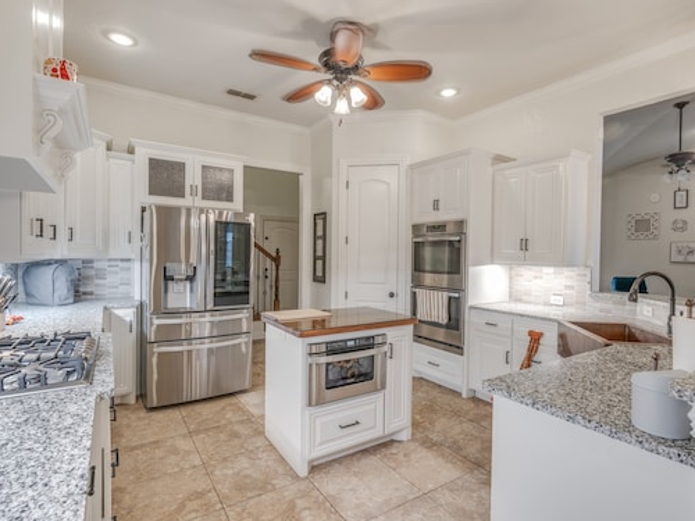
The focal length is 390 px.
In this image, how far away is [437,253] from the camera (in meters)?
3.79

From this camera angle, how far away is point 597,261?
3125mm

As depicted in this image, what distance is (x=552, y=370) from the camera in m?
1.40

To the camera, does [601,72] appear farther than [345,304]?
No

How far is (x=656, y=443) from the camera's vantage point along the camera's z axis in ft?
2.84

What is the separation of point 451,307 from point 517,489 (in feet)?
8.16

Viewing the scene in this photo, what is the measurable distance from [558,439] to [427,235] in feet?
9.50

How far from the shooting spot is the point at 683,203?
2.60 metres

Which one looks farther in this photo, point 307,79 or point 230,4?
point 307,79

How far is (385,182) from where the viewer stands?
423 centimetres

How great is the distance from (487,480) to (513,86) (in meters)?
3.30

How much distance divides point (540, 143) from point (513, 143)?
11.3 inches

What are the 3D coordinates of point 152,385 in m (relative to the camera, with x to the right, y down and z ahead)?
(-1.61, 1.04, 3.27)

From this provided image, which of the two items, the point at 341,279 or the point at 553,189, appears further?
the point at 341,279

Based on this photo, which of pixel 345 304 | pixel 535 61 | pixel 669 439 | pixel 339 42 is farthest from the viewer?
pixel 345 304

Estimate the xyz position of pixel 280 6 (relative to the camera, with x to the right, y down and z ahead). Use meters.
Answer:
(-0.43, -1.63, 2.53)

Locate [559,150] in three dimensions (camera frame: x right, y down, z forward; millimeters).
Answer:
(1939, -999, 3463)

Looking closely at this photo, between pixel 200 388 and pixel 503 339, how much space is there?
2.67 meters

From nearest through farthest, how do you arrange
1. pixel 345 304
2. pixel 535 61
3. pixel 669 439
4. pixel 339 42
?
pixel 669 439
pixel 339 42
pixel 535 61
pixel 345 304

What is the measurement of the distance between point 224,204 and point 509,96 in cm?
300

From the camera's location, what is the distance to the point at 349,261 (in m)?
4.32

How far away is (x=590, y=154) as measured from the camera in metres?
3.21

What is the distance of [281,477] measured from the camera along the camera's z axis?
2.29 meters
